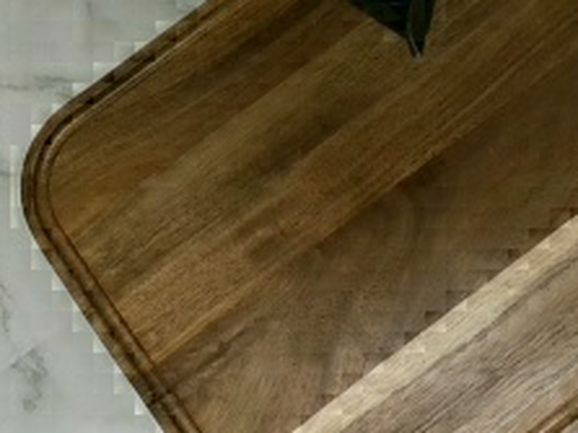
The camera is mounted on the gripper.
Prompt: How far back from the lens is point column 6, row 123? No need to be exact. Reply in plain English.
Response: Point column 6, row 123 sits about 49 cm away.

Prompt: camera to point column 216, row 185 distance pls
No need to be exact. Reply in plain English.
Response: Roughly 46 cm from the viewpoint.

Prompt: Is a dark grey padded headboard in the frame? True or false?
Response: False

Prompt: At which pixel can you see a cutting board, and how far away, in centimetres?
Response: column 434, row 234, 43 cm

